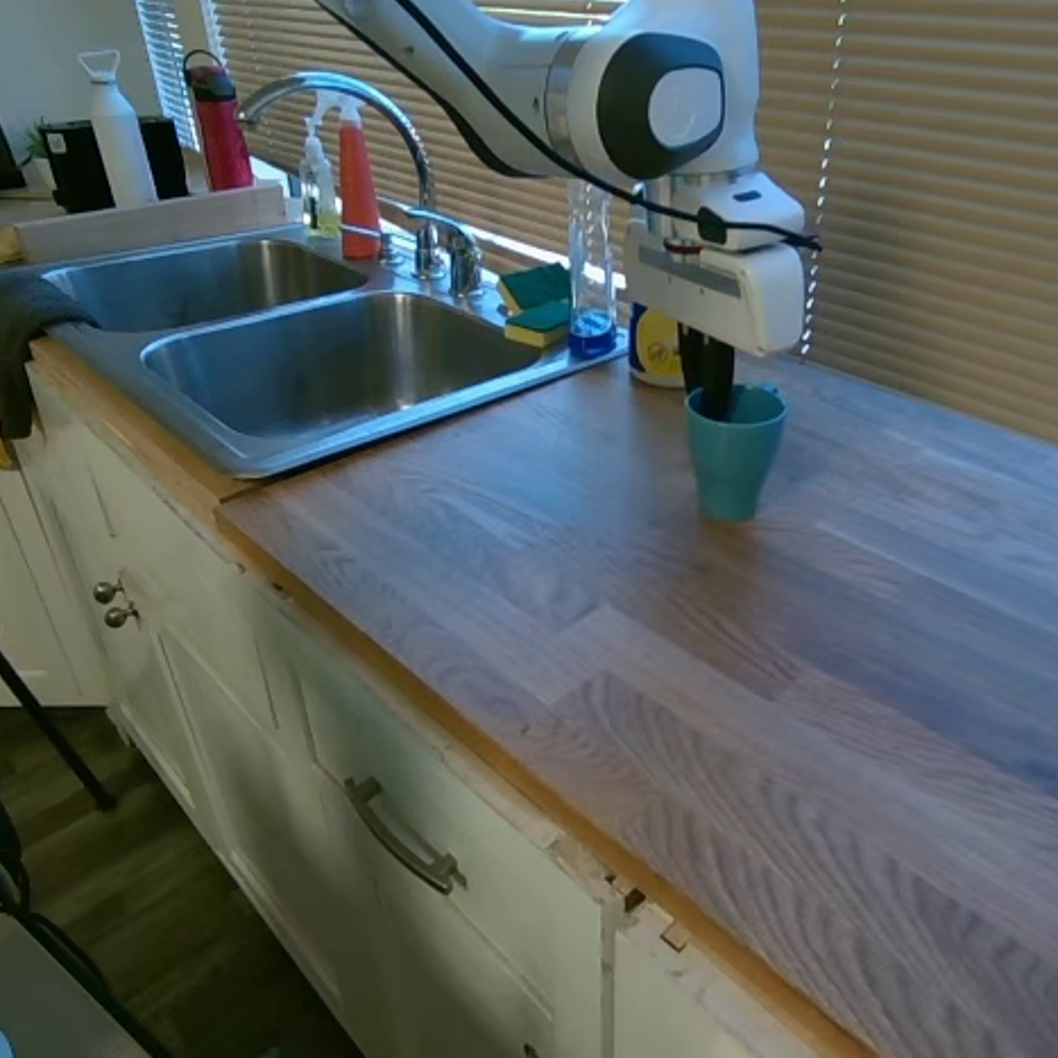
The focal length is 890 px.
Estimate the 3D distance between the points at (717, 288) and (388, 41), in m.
0.274
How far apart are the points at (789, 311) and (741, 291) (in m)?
0.038
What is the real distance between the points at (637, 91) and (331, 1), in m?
0.174
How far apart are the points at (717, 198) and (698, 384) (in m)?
0.169
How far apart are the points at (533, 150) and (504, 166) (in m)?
0.048
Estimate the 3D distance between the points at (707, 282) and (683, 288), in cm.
3.4
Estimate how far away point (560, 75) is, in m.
0.543
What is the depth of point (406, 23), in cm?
52.6
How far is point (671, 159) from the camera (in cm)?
55.9
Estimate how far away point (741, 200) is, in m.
0.616
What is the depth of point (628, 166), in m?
0.552
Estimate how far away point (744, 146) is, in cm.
62.1
